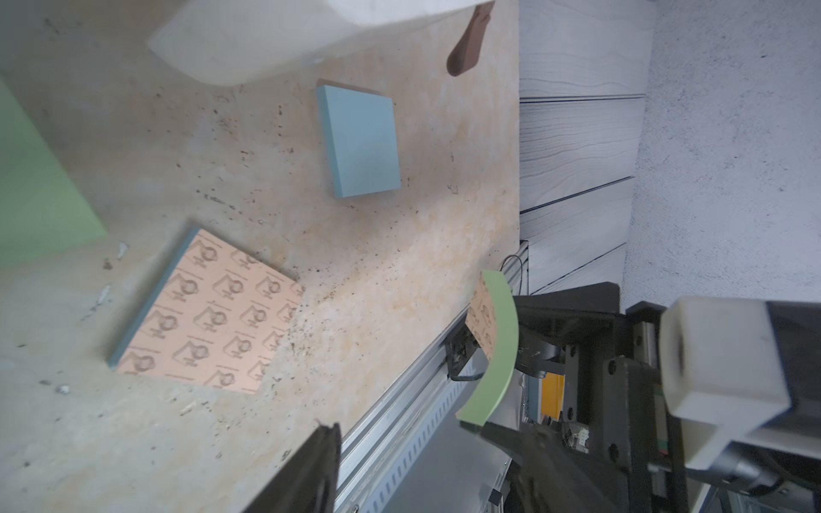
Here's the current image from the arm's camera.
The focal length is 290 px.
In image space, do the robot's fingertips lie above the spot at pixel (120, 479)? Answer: Yes.
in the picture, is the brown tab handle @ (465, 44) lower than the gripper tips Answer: No.
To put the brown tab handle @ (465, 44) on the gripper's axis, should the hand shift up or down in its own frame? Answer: It's up.
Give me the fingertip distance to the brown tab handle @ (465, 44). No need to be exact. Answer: Looks like 7 inches.
